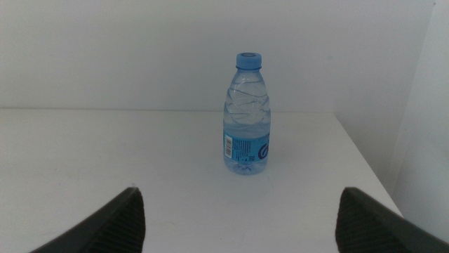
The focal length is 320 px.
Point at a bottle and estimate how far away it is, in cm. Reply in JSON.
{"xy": [247, 118], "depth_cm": 41.0}
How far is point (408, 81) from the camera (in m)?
0.62
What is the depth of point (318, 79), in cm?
62.1
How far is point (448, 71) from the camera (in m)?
0.51
